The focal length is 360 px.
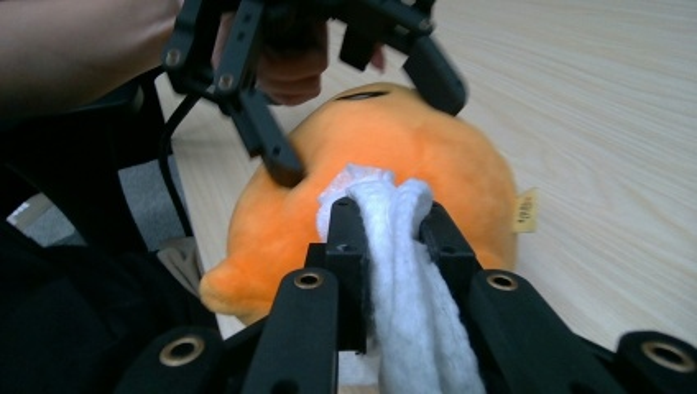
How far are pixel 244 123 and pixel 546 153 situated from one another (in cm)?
21.6

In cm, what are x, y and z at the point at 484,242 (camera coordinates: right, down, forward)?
(4.3, 1.4, 11.3)

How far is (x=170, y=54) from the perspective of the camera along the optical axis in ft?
0.497

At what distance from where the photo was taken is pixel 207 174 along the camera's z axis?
31.4 cm

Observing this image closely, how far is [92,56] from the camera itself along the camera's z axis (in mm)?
260

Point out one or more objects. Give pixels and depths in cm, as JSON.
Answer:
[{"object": "white wipe", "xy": [403, 271], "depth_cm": 7.8}]

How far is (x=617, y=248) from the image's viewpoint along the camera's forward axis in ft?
0.634

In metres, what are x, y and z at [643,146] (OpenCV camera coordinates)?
(0.204, -0.035, 0.245)

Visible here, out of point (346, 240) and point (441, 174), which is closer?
point (346, 240)

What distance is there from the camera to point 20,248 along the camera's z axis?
27.5 centimetres

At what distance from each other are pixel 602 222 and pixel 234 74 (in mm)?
214

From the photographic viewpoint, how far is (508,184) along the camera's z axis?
14.7 centimetres

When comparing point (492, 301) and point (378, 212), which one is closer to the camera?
point (492, 301)

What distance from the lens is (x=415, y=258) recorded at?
8.1cm

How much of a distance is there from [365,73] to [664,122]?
10.67 inches

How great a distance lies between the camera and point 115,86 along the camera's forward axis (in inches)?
11.40

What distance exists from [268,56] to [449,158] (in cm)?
11.9

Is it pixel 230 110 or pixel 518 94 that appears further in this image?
pixel 518 94
